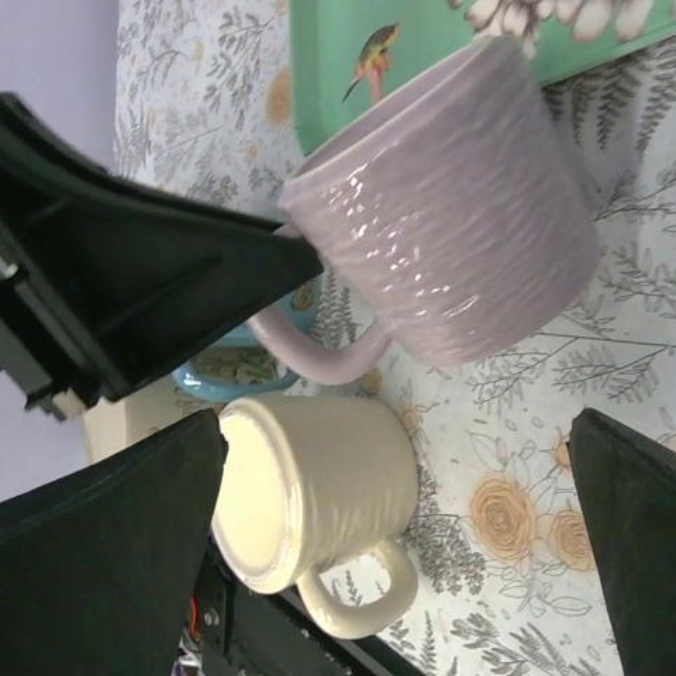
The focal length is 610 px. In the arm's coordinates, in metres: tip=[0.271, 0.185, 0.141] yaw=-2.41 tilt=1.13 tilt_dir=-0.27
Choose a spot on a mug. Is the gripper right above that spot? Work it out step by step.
Mug: pixel (451, 226)
Spot straight below the gripper: (658, 388)
Offset right in the image ≈ -0.017 m
Offset up in the image ≈ 0.054 m
Image right, in the arm's axes = (cos(yaw), sin(yaw)) = (cos(-2.41), sin(-2.41)) = (-0.744, -0.668)
Image up, in the arm's axes = (-sin(yaw), cos(yaw)) = (0.668, -0.744)
Move = offset right × image right + offset up × image up = -0.017 × (-0.744, -0.668) + 0.054 × (0.668, -0.744) = (0.049, -0.029) m
Target = tip + move = (0.271, 0.185) + (0.049, -0.029) = (0.320, 0.156) m
Length of the move = √(0.049² + (-0.029)²) = 0.057 m
Lined up (within 0.02 m)? 0.057 ≥ 0.02, so no
